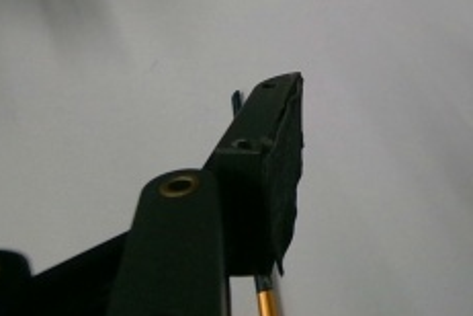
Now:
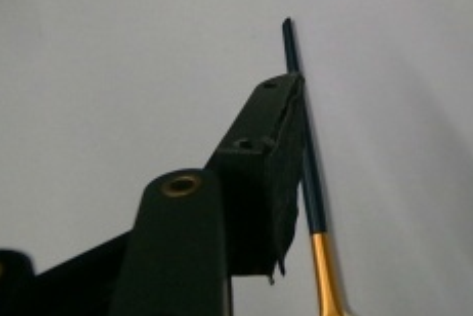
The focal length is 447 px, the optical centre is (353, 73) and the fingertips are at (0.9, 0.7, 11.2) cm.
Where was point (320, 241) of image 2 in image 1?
[265, 298]
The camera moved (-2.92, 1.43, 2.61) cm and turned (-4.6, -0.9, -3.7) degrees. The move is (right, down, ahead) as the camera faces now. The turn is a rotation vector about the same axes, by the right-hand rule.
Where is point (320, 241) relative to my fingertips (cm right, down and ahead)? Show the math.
In image 1: (265, 298)
Lens distortion: small
Corrected for the turn = (265, 298) rotated by (4.6, 0.9, 3.7) degrees = (263, 248)
Parallax in x = 263 - 320 = -57 px
Pixels from centre = 263 - 353 = -90 px
Depth = (focal length * move right - pixels from centre * move ahead) / parallax = (447 * (-2.92) - (-90) * 2.61) / (-57) = (-1305.24 - (-234.9)) / (-57) = -1070.34 / (-57) = 18.8 cm
Right of the camera = (x - centre x) * depth / focal length = (320 - 353) * 18.8 / 447 = -1.4 cm
Down from the camera = (y - centre y) * depth / focal length = (241 - 73) * 18.8 / 447 = 7.1 cm
Offset = (right, down, depth) - fingertips = (-1.4, 7.1, 18.8) - (0.9, 0.7, 11.2) = (-2.3, 6.4, 7.6) cm
If I closed now, would that point be between the fingertips? no
